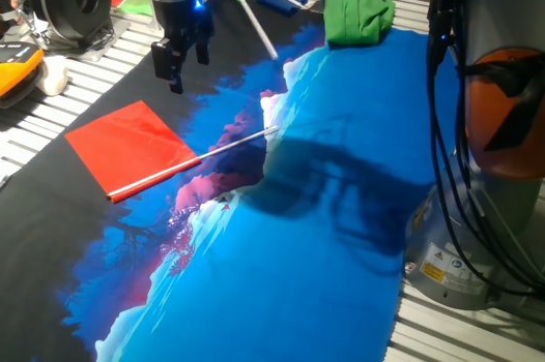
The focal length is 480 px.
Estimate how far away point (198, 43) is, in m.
0.82
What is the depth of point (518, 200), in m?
0.52
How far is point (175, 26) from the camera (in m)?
0.71
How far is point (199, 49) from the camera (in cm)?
83.1
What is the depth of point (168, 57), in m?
0.72
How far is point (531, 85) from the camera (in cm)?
45.8
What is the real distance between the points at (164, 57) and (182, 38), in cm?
5.1
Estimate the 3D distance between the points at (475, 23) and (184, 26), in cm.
40.6
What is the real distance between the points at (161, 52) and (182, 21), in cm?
5.6
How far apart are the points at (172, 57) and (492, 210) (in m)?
0.52
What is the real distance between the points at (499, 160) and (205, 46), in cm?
51.4
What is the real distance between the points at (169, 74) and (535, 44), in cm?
49.3
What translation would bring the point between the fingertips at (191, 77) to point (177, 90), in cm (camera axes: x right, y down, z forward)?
-1.7, 3.0, -3.9
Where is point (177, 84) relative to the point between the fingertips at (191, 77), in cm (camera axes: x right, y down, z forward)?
-1.6, 2.1, -4.5
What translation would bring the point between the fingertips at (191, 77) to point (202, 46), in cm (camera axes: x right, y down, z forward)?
2.0, -5.3, -0.3
